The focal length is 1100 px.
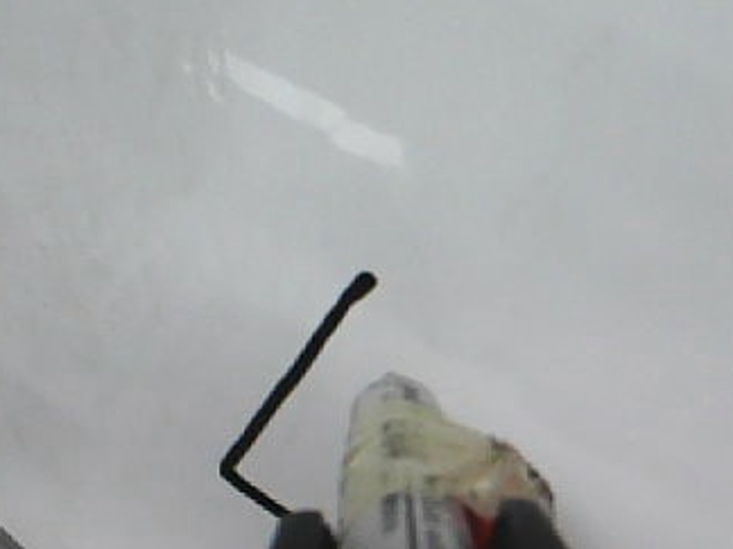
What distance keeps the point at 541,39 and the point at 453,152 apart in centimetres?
2.8

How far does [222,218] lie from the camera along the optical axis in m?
0.25

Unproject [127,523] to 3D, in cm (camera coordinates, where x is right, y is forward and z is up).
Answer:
(-5.6, 26.5, -5.9)

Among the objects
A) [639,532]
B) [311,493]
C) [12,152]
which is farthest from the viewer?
[12,152]

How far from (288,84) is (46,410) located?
0.10 m

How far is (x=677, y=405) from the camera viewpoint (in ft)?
0.65

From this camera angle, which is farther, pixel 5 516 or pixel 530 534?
pixel 5 516

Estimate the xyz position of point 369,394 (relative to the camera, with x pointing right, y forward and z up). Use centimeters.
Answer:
(0.1, 22.4, -2.4)

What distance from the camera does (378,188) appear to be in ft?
0.74

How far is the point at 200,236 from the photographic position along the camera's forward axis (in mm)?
250

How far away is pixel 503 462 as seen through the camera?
5.09 inches

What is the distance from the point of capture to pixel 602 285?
0.668ft

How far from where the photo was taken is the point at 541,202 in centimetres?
20.9

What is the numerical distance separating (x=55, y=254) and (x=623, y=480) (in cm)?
14.7

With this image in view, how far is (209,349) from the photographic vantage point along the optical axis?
251 millimetres

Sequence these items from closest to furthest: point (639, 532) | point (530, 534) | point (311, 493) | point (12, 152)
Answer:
point (530, 534), point (639, 532), point (311, 493), point (12, 152)

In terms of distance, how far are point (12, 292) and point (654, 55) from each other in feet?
0.55

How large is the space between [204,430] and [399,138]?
0.267 ft

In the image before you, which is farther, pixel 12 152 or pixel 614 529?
pixel 12 152

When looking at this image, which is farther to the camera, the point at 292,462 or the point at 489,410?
the point at 292,462

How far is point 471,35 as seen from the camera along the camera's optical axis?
21.5 cm

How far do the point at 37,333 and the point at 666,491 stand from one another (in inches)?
6.21

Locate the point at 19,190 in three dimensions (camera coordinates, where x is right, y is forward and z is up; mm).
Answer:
(-85, 277, 20)
